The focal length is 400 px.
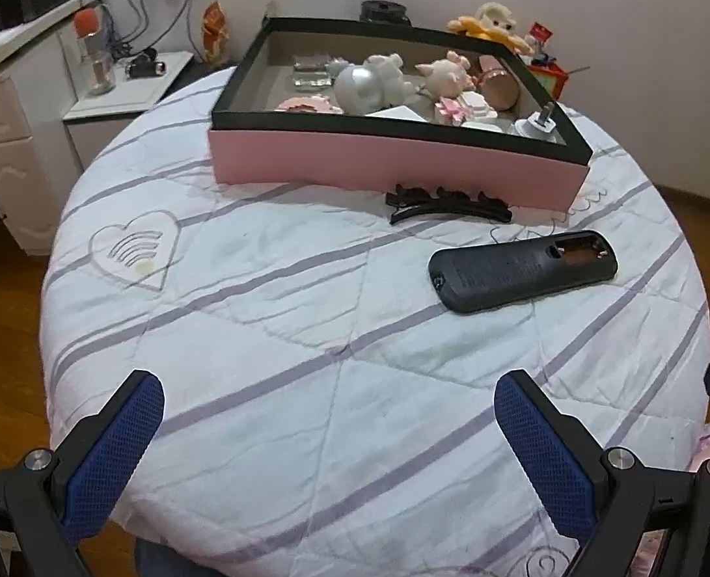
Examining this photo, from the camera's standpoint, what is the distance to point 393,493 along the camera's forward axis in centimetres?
16.3

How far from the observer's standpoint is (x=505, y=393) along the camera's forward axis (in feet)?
0.353

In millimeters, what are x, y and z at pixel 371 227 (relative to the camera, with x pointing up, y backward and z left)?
(40, -262, -11)

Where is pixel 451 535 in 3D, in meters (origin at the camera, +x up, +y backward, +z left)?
(-0.111, -0.151, -0.045)

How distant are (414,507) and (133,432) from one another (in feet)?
0.412

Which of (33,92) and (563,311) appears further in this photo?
(33,92)

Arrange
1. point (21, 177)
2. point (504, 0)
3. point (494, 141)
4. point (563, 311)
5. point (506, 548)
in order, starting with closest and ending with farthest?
point (506, 548)
point (563, 311)
point (494, 141)
point (21, 177)
point (504, 0)

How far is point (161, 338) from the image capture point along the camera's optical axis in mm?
196

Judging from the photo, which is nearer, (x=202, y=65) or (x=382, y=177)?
(x=382, y=177)

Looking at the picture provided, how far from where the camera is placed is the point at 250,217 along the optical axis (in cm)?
25.4

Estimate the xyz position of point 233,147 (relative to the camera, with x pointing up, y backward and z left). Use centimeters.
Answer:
(9.6, -25.4, 8.2)

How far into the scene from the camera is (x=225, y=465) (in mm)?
163

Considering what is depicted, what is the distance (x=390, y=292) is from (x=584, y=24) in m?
1.433

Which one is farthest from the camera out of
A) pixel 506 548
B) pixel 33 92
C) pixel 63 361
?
pixel 33 92

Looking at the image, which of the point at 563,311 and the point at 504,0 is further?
the point at 504,0

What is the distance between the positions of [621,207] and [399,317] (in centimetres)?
25.7

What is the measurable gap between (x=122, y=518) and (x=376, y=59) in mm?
397

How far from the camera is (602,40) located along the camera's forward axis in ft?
3.425

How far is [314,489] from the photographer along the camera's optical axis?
0.530 feet

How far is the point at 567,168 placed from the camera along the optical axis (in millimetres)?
265

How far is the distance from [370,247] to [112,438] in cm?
19.7

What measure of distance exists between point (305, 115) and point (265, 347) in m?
0.147

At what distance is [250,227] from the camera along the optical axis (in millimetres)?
250
